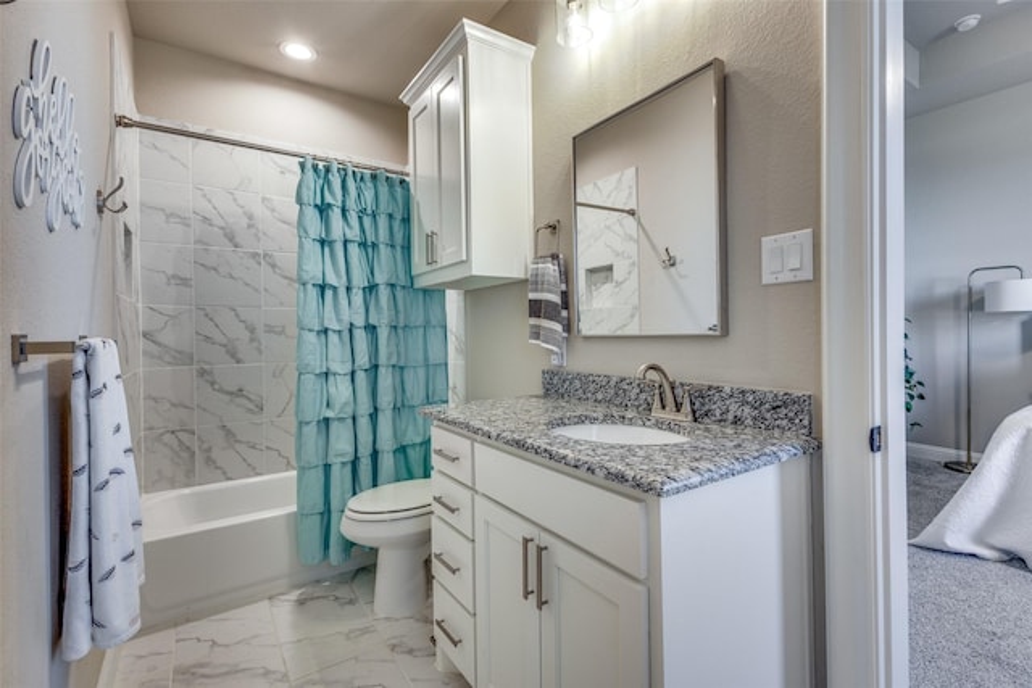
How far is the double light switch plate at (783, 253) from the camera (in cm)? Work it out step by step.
Endpoints: (787, 232), (787, 283)
Physical span ≈ 11.8 cm
Span in the image = 283 - 232 = 51 px
Focal length ≈ 480 px
Distance = focal length · physical span / span in the image = 480 · 11.8 / 51 = 111.1 cm
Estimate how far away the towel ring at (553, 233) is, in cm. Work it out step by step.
Endpoints: (548, 221), (548, 254)
Physical span ≈ 12.9 cm
Span in the image = 254 - 221 = 33 px
Distance = focal length · physical span / span in the image = 480 · 12.9 / 33 = 187.6 cm
